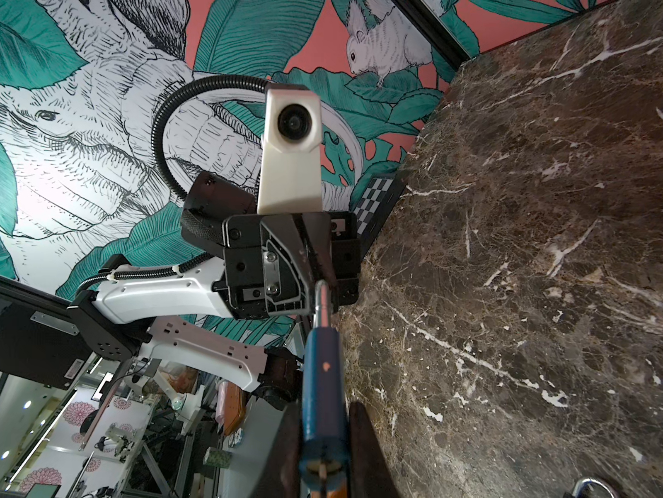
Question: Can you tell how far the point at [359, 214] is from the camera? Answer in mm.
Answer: Roughly 727 mm from the viewpoint.

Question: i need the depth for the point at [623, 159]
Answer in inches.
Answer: It's 12.3 in away.

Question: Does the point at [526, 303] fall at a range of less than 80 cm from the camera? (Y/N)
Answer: Y.

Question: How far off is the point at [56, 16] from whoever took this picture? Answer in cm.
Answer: Close to 52.4 cm.

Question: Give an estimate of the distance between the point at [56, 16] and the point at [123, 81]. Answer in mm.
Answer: Roughly 131 mm in a straight line.

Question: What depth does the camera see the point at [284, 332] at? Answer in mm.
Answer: Roughly 870 mm.

